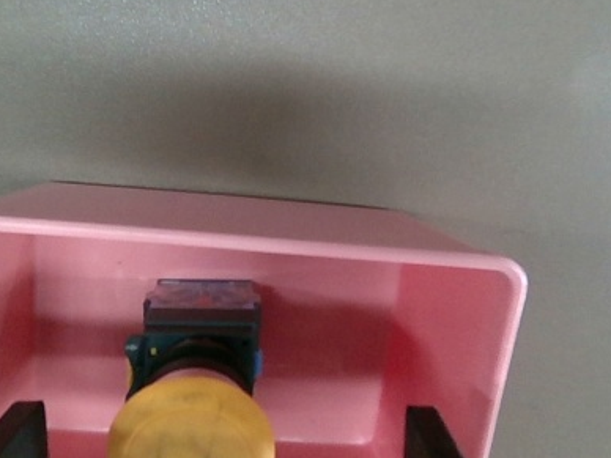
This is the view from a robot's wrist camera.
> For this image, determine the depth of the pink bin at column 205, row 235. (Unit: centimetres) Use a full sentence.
Measured from the camera, the pink bin at column 205, row 235 is 13.6 cm away.
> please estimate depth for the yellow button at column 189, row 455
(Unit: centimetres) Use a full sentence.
The range from the camera to the yellow button at column 189, row 455 is 13.6 cm.
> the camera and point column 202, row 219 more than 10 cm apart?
Yes.
